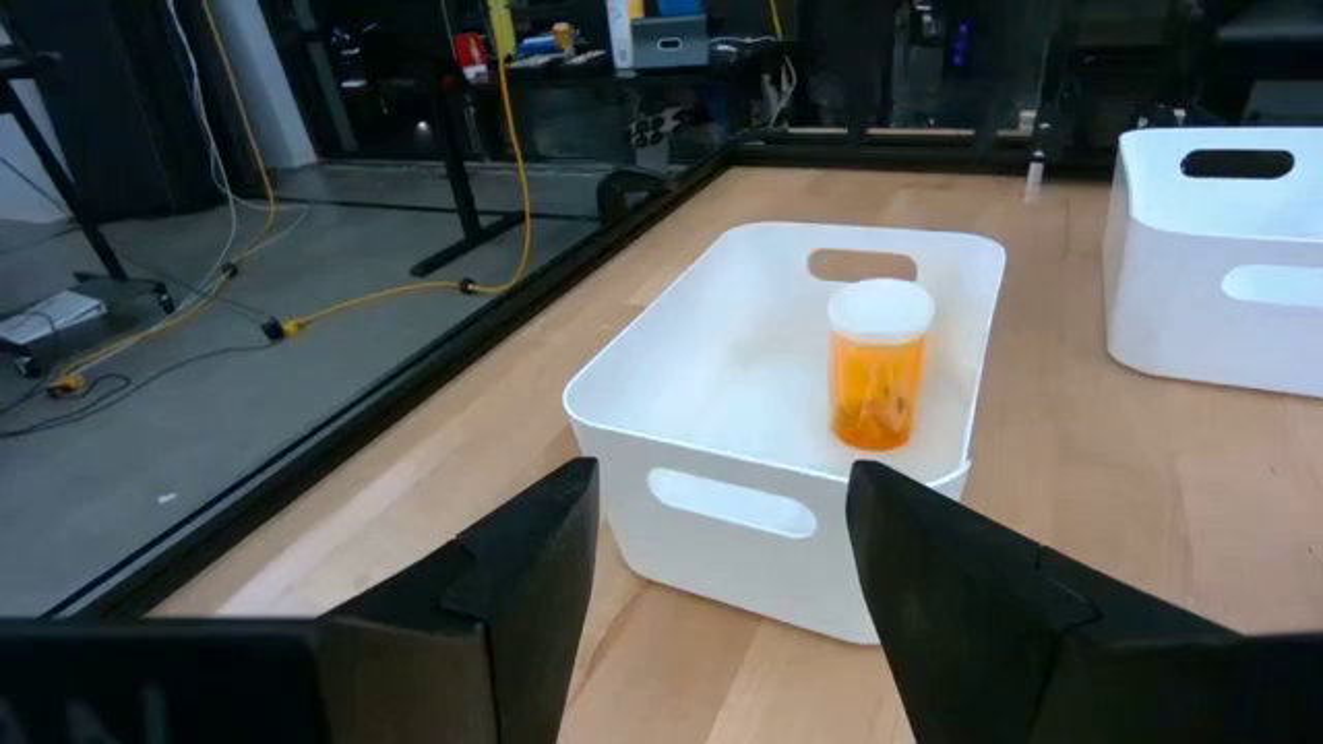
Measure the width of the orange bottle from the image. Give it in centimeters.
around 3.9 cm

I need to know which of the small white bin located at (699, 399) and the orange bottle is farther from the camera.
the small white bin

